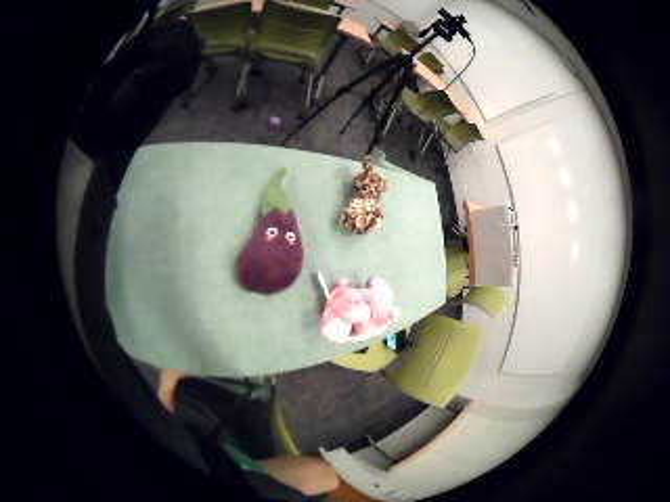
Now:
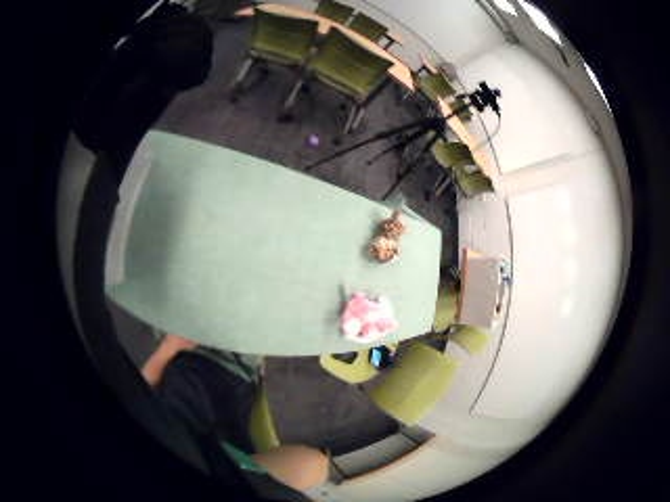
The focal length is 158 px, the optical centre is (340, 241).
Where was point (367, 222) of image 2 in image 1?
[335, 185]
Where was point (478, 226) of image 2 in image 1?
[473, 180]
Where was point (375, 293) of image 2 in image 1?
[364, 276]
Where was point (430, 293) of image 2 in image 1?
[435, 262]
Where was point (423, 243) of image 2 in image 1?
[414, 197]
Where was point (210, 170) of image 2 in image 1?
[137, 178]
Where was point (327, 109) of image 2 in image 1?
[285, 88]
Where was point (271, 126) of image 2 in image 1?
[228, 119]
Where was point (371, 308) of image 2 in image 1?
[357, 301]
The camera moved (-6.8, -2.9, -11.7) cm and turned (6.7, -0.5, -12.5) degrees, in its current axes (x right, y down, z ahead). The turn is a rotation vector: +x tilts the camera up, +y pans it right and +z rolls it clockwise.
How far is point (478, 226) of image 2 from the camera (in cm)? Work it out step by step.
In image 1: (473, 180)
Lens distortion: too large to triangulate
Depth by eye: about 196.1 cm
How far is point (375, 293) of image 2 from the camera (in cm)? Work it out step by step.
In image 1: (364, 276)
Lens distortion: small
Corrected for the turn = (364, 276) rotated by (-6.7, 0.5, 12.5) degrees = (356, 301)
Shift in x = 356 - 375 = -19 px
Pixels from centre = 356 - 340 = 16 px
Depth = (focal length * move right - pixels from centre * move ahead) / shift = (158 * (-6.8) - 16 * (-11.7)) / (-19) = (-1074.4 - (-187.2)) / (-19) = -887.2 / (-19) = 46.7 cm
